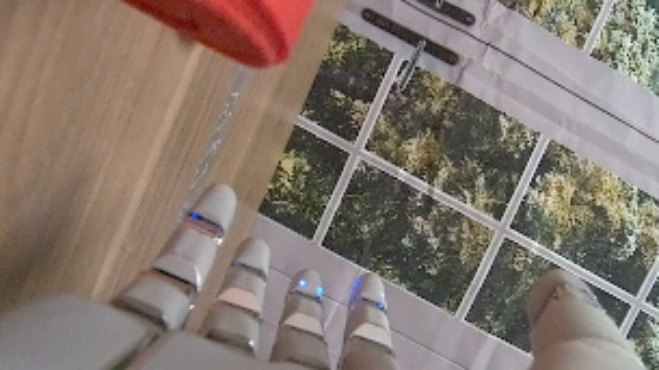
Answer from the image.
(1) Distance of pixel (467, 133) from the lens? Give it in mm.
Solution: 580
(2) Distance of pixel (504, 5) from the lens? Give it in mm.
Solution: 581
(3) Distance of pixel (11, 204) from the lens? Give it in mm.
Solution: 173
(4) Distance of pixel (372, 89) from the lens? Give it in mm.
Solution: 594
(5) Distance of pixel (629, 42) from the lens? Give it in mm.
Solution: 567
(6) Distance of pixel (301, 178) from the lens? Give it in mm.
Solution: 599
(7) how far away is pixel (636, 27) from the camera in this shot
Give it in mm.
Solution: 567
